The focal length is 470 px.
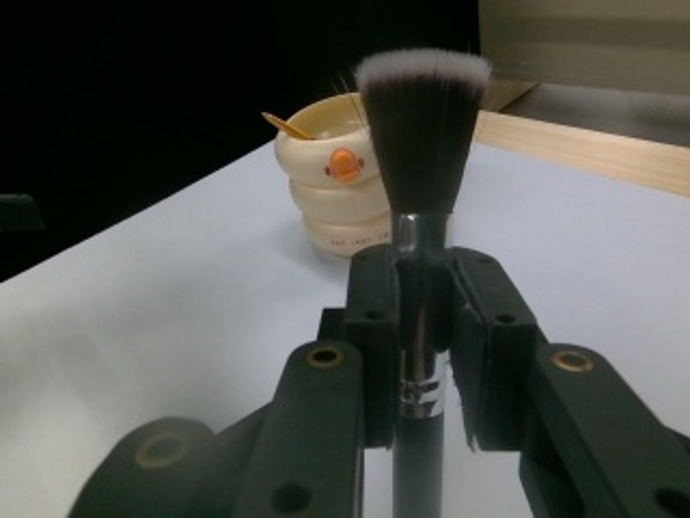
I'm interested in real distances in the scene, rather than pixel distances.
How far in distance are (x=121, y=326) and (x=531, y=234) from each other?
32.2 cm

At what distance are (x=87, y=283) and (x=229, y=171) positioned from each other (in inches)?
7.90

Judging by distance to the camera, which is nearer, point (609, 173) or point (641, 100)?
point (609, 173)

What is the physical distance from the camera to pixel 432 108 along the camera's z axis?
0.07m

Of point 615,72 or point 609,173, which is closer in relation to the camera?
point 609,173

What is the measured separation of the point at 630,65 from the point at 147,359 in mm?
1484

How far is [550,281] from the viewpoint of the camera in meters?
0.29

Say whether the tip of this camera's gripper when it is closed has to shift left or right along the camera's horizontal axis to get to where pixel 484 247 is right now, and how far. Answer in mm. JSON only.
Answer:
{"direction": "right", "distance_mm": 84}

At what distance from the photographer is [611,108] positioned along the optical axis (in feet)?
5.62

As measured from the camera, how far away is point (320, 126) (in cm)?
37.0

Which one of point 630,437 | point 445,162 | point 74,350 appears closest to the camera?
point 630,437

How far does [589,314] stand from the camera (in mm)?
263

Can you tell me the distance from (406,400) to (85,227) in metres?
0.90

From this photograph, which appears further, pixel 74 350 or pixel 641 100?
pixel 641 100

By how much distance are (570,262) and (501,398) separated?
260 mm

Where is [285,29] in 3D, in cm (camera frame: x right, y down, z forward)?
(-11.5, -45.4, 93.1)

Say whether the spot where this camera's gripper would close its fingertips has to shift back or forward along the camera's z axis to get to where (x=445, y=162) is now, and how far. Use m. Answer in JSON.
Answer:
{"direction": "back", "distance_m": 0.033}

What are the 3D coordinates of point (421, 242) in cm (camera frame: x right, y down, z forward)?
(1.4, -0.3, 8.2)

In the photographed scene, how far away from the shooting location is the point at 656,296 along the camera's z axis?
10.19 inches

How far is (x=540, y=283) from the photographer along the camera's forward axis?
11.50 inches

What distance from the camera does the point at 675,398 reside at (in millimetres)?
212

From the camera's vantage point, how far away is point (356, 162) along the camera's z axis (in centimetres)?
30.5

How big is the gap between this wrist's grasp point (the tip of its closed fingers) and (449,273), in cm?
2.8

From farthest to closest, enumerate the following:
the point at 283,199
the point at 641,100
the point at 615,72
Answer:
the point at 641,100 > the point at 615,72 > the point at 283,199

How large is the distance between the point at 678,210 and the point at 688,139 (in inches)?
57.47

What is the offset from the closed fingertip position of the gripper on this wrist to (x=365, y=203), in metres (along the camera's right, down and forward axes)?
(-0.002, -0.045, 0.216)

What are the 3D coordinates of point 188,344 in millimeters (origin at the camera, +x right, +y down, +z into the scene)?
(-111, 61, 343)
